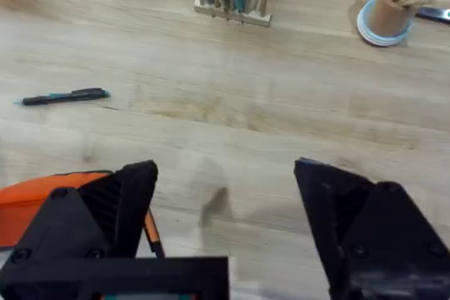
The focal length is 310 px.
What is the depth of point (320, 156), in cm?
44.7
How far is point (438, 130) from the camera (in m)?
0.45
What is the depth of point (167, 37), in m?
0.50
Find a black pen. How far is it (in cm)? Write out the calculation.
Location: (87, 94)
Endpoints: (20, 101), (108, 92)
Apparent span = sqrt((108 - 20)^2 + (101 - 92)^2) = 88 px
Actual span ≈ 13.6 cm
Distance = focal length * actual span / apparent span = 310 * 13.6 / 88 = 47.9 cm
